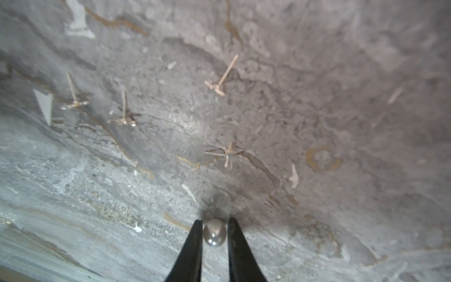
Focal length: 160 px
Q: Compute the distance between the fingertips and the pearl earring located at x=215, y=231. (in meters)
A: 0.008
